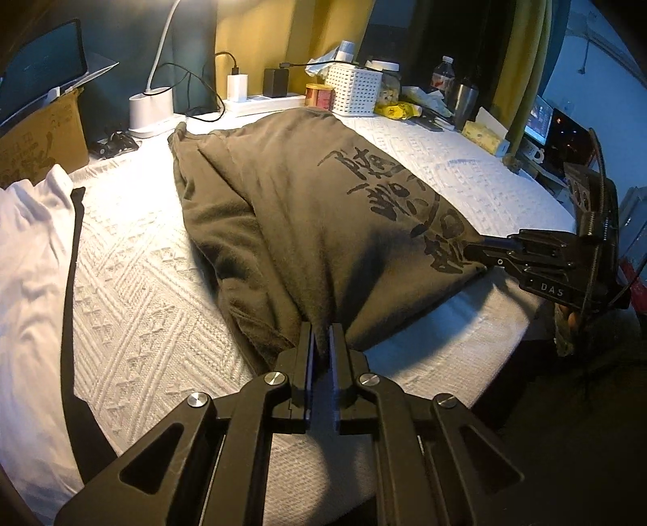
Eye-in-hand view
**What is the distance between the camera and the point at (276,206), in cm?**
Roughly 19.1 cm.

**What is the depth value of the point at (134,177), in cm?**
About 21.9 cm from the camera.

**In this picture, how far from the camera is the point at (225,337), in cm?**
Approximately 13.2 cm.

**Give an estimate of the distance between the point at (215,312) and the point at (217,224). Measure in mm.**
~72 mm

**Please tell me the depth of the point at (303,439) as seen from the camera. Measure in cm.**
About 10.3 cm from the camera.

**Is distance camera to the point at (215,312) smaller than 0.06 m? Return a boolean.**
False

